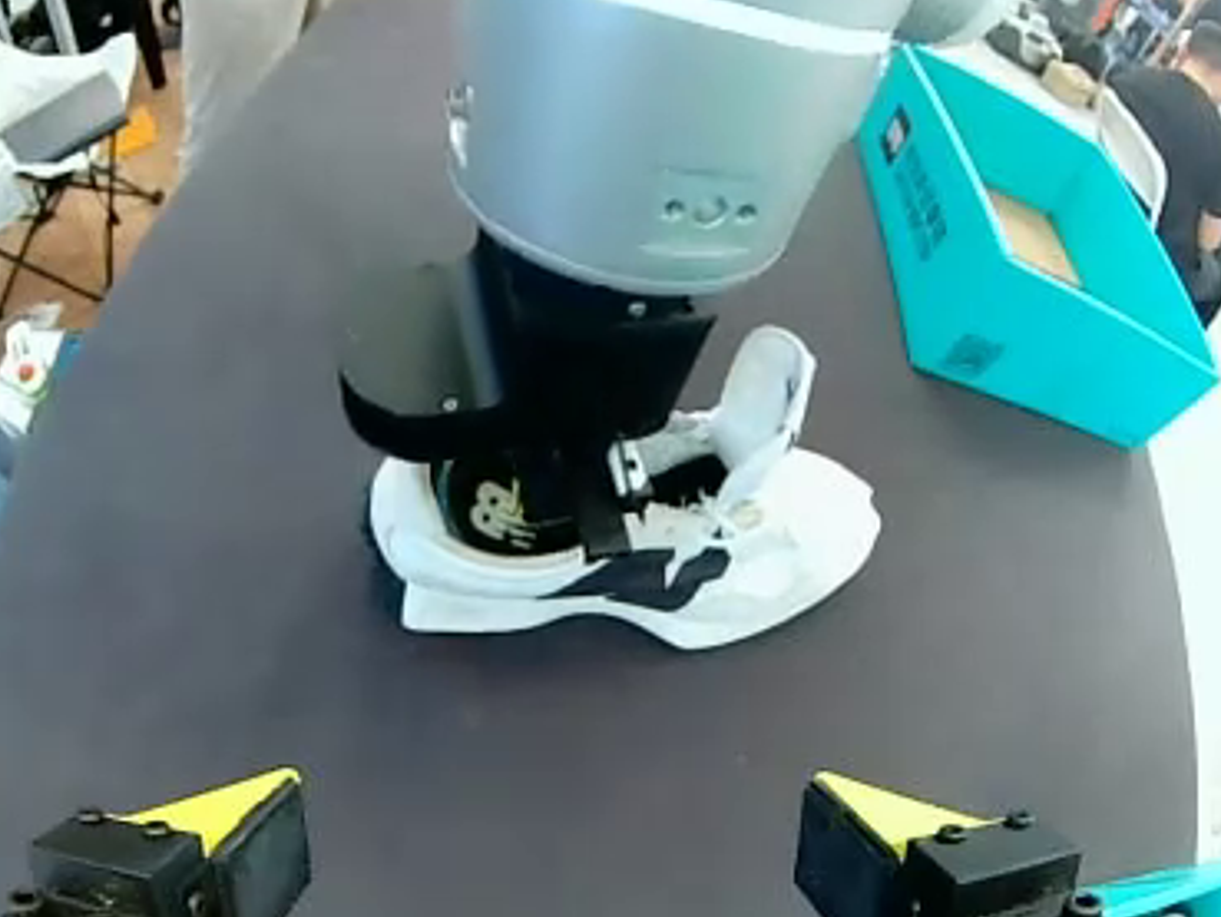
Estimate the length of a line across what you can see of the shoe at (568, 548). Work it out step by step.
True span ~ 25.6 cm
Opposite edges: (401, 608), (825, 458)
Span in the image = sqrt((825 - 401)**2 + (608 - 458)**2) = 450 px
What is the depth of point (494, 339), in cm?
20.7
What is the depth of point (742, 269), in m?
0.155
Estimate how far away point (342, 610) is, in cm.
37.5
